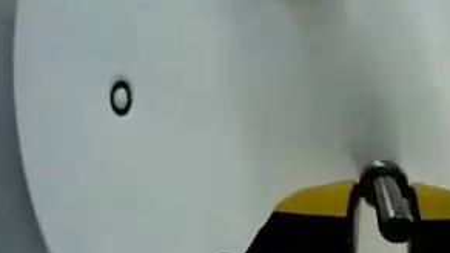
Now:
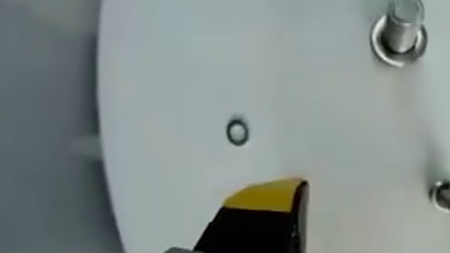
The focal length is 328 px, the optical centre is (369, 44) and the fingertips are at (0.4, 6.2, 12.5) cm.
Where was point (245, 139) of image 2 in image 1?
[128, 105]
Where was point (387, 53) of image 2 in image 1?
out of view
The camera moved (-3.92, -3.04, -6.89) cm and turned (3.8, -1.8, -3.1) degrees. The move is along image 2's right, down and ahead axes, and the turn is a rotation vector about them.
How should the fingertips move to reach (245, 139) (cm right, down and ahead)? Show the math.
Same point in image 1: (128, 105)
Lens distortion: too large to triangulate
Depth by eye ~ 20.8 cm
Right of the camera ~ -8.6 cm
Down from the camera ~ 6.5 cm
From the fingertips = (right, down, depth) - fingertips = (-8.6, 6.5, 20.8) - (0.4, 6.2, 12.5) = (-9.0, 0.3, 8.3) cm
If I closed now, would that point be between the fingertips? no
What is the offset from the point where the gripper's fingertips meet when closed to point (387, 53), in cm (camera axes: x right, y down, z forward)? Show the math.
Same point in image 1: out of view, so can't triangulate
Depth by eye ~ 20.6 cm
Right of the camera = (x - centre x) * depth / focal length = (387 - 369) * 20.6 / 328 = 1.1 cm
Down from the camera = (y - centre y) * depth / focal length = (53 - 44) * 20.6 / 328 = 0.6 cm
From the fingertips = (right, down, depth) - fingertips = (1.1, 0.6, 20.6) - (0.4, 6.2, 12.5) = (0.7, -5.6, 8.1) cm
If I closed now, would that point be between the fingertips? no
